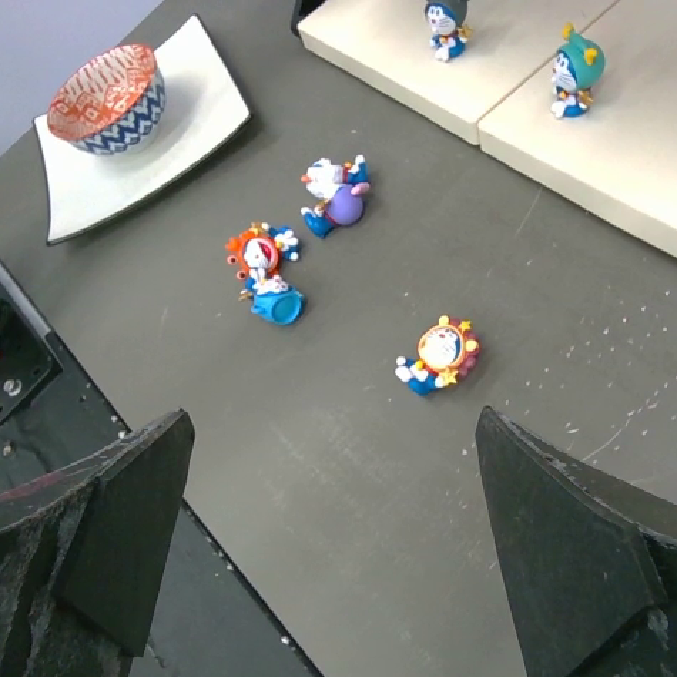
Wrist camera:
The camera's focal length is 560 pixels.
If the teal toy seen at 580,63 tows the sun-faced toy seen at 448,348 behind it, which way is the pair heading in the image, left or right? Right
If I drag the sun-faced toy seen at 448,348 straight away from the purple toy seen at 342,185, which way does it move in the image, left or right? Right
Is the teal toy seen at 580,63's pixel x-coordinate greater than half the image width? Yes
Scanning this photo from top to bottom, which do you reach first, the teal toy seen at 580,63 or the sun-faced toy seen at 448,348? The teal toy
